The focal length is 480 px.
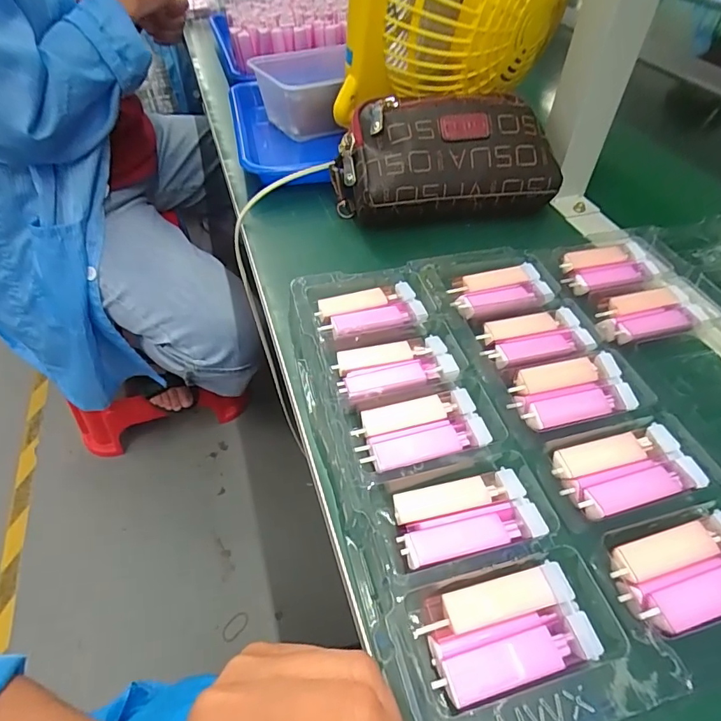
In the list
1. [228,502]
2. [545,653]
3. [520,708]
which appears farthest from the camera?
[228,502]

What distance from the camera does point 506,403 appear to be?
0.977ft

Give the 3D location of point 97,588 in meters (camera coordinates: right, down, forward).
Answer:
(-0.543, 0.471, 0.987)

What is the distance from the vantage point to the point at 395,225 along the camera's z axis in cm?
43.1

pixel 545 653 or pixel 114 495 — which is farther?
pixel 114 495

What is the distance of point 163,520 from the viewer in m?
1.065

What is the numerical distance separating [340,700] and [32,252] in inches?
31.75

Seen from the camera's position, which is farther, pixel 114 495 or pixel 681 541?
pixel 114 495

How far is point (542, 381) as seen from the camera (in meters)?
0.297

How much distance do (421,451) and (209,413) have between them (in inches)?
40.11

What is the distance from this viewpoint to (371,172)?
0.398 m

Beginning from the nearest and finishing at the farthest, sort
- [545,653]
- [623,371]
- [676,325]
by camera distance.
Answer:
1. [545,653]
2. [623,371]
3. [676,325]

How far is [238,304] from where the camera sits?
69.7 centimetres

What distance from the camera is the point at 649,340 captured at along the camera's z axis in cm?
33.7

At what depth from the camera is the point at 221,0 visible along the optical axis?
0.900 metres

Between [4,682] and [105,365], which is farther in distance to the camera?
[105,365]

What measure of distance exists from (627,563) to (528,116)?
36.4cm

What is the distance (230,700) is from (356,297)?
25.2 centimetres

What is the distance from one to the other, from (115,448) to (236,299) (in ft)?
2.201

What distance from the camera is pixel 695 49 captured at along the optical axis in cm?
156.4

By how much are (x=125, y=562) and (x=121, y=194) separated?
748mm

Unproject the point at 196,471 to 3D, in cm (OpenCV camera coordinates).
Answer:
(-38.5, 26.1, 112.3)

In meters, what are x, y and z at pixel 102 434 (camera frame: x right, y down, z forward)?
(-0.614, 0.175, 1.140)
